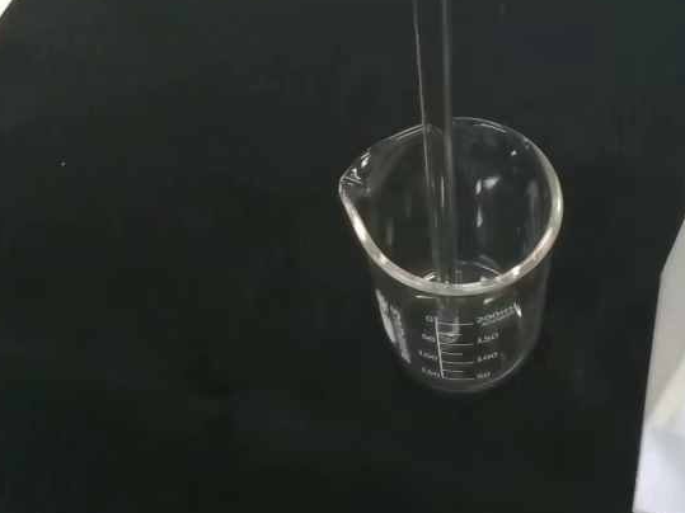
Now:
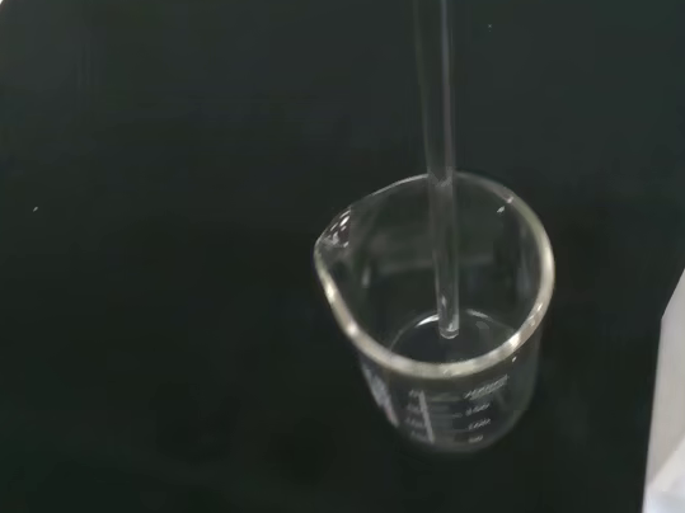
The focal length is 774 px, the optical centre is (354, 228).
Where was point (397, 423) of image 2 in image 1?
[409, 358]
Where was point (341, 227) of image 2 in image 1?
[361, 166]
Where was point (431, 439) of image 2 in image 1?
[441, 374]
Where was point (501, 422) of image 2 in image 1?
[507, 362]
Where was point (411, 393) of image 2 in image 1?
[426, 318]
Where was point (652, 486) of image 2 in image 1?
[650, 422]
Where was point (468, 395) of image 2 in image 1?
[479, 320]
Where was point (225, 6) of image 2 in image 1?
out of view
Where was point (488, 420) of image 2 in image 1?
[496, 354]
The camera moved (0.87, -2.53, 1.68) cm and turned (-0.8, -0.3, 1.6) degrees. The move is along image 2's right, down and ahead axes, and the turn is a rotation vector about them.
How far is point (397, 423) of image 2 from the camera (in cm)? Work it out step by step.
Same point in image 1: (409, 358)
Lens distortion: small
Without the rotation = (409, 358) rotated by (0.8, 0.3, -1.6) degrees = (416, 345)
Parallax in y = 345 - 423 = -78 px
Pixels from centre = 345 - 228 = 117 px
Depth = (focal length * move down - pixels from centre * move ahead) / parallax = (774 * (-2.53) - 117 * 1.68) / (-78) = (-1958.22 - 196.56) / (-78) = -2154.78 / (-78) = 27.6 cm
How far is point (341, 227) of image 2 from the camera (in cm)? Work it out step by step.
Same point in image 1: (361, 166)
Lens distortion: small
Without the rotation = (361, 166) rotated by (0.8, 0.3, -1.6) degrees = (363, 155)
Parallax in y = 155 - 227 = -72 px
Pixels from centre = 155 - 228 = -73 px
Depth = (focal length * move down - pixels from centre * move ahead) / parallax = (774 * (-2.53) - (-73) * 1.68) / (-72) = (-1958.22 - (-122.64)) / (-72) = -1835.58 / (-72) = 25.5 cm
